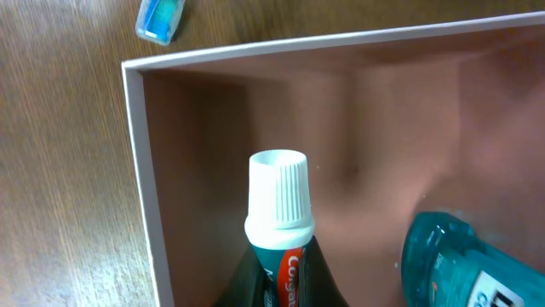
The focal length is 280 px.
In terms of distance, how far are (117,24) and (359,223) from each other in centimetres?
23.3

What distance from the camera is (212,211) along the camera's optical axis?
0.684 feet

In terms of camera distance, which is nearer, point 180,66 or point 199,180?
point 180,66

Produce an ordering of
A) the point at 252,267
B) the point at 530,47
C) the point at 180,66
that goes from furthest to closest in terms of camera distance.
the point at 530,47 → the point at 180,66 → the point at 252,267

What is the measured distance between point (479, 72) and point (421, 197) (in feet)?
0.330

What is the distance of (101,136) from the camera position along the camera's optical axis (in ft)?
0.679

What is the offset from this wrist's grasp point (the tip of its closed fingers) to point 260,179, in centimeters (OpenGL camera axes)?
(-0.3, 2.7, 1.6)

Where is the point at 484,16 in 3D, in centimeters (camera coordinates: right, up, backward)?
(15.4, 9.7, -19.7)

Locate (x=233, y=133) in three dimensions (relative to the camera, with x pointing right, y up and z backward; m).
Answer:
(-0.027, 0.014, -0.204)

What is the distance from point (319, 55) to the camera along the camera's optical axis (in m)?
0.131

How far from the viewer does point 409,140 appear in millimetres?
203

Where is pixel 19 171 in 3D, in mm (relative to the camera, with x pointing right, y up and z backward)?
(-193, -15, -211)

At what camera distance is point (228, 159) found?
8.11 inches

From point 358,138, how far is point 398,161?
3.4 centimetres

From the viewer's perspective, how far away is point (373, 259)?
8.34 inches

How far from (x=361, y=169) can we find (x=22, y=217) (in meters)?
0.265

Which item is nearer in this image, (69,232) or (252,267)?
(252,267)

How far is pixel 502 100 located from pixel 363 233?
14.2 cm

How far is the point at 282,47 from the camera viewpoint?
111mm

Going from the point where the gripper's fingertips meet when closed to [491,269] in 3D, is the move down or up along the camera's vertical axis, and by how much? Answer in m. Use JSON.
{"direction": "down", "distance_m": 0.024}

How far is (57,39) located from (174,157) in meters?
0.143

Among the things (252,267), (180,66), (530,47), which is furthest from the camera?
(530,47)

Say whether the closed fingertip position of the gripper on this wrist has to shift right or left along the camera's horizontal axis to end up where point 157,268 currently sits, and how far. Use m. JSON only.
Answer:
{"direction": "left", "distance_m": 0.050}

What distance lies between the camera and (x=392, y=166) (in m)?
0.205

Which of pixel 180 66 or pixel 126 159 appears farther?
pixel 126 159

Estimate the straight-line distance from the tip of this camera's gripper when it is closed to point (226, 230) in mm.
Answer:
123

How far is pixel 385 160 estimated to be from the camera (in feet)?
0.672
